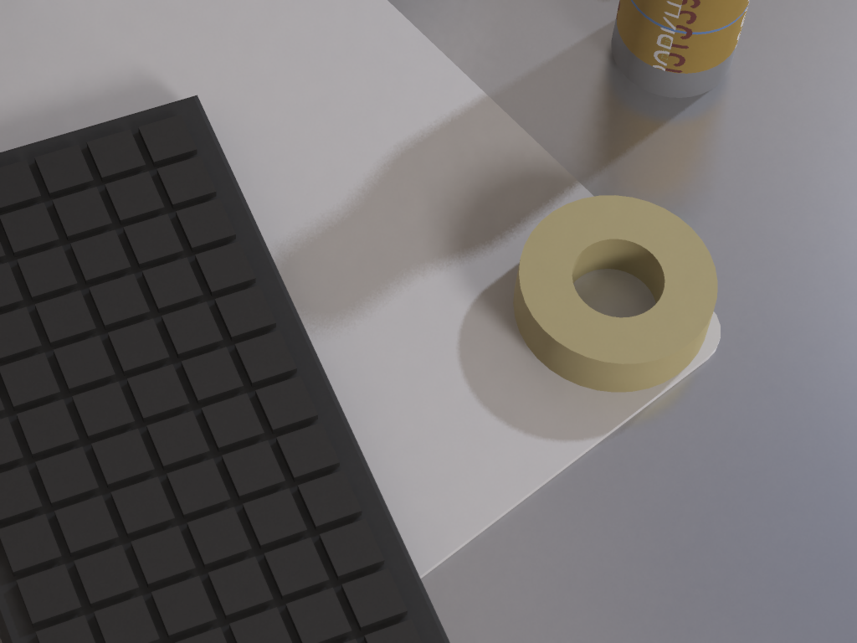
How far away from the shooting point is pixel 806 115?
960mm

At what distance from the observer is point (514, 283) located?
0.91 m

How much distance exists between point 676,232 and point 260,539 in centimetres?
18.7

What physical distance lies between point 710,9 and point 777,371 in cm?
13.0

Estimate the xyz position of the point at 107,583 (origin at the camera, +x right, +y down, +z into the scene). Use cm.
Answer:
(-10.1, 8.3, 81.8)

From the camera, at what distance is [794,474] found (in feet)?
2.89

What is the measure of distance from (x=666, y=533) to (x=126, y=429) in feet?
0.60

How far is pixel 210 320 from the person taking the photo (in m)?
0.87

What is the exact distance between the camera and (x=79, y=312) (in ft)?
2.85

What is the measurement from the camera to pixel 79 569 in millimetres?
820

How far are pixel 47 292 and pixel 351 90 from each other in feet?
0.48

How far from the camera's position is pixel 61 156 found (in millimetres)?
902

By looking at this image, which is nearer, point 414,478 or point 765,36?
point 414,478

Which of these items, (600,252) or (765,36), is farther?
(765,36)

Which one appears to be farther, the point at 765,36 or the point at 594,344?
the point at 765,36

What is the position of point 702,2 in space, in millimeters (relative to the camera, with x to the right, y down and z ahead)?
(96, -112, 913)

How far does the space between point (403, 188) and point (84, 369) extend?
0.460 ft

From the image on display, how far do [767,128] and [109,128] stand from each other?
241 millimetres

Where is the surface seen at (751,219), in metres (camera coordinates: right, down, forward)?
(0.116, -0.037, 0.934)

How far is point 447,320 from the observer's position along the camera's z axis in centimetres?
89.9

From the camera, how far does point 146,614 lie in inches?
32.03
